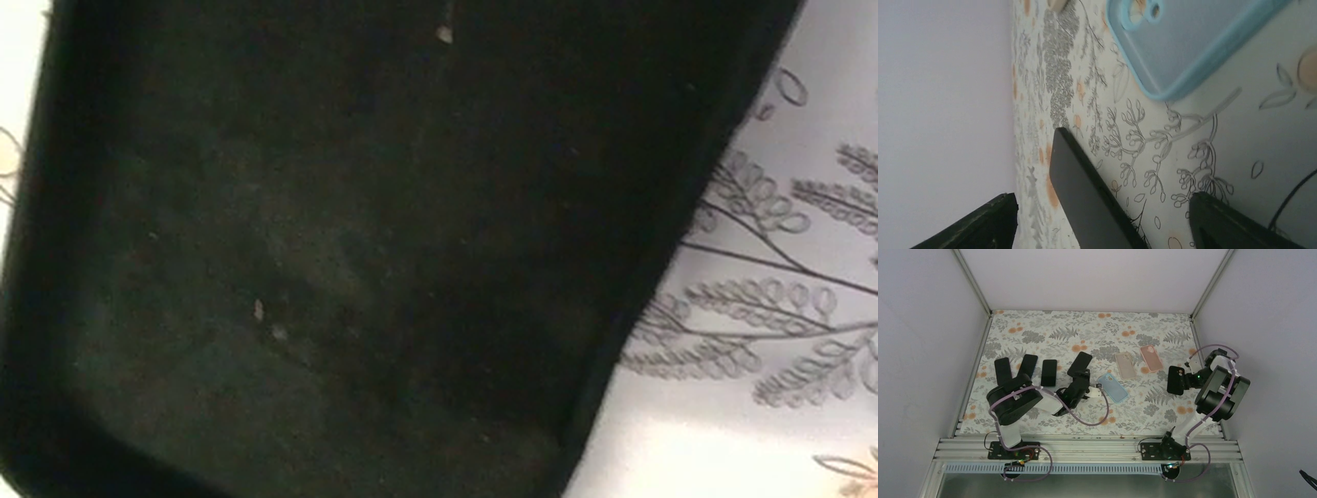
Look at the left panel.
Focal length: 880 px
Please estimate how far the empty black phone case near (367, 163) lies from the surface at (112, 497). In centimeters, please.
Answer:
about 6.7 centimeters
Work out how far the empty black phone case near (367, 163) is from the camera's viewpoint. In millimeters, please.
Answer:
about 110 millimeters
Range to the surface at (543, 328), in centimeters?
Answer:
about 11.1 centimeters
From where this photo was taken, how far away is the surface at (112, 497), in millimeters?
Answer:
about 138 millimeters
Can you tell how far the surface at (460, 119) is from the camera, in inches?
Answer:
about 4.1 inches
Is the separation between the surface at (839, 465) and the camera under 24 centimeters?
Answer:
yes
